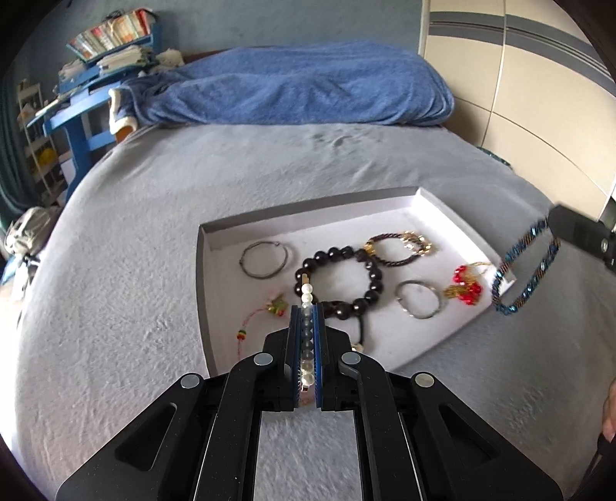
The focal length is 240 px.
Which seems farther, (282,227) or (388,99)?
(388,99)

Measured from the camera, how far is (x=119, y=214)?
0.950 ft

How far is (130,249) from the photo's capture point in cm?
24.0

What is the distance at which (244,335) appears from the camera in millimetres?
165

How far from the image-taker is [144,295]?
0.20 m

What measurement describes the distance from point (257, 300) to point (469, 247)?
9.87 inches

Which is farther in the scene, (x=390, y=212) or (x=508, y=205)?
(x=508, y=205)

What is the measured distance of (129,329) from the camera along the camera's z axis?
167 millimetres

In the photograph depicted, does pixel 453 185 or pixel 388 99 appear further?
pixel 388 99

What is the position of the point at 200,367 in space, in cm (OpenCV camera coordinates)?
(-8.4, 8.7, 15.6)

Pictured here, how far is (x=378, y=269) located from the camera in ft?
0.72

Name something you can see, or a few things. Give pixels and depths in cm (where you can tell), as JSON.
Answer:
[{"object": "pearl strand", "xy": [306, 293]}, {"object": "tray", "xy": [203, 270], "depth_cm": 19.5}, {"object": "black bead bracelet", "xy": [338, 281]}, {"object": "grey bed", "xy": [115, 308], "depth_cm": 17.8}, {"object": "blue bead bracelet", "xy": [525, 270]}]

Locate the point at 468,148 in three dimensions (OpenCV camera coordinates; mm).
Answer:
(591, -390, 664)

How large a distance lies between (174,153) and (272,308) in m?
0.51

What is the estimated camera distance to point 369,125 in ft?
2.41

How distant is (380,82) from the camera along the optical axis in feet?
2.35

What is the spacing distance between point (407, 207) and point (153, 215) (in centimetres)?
37.1

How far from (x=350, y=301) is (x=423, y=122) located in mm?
934
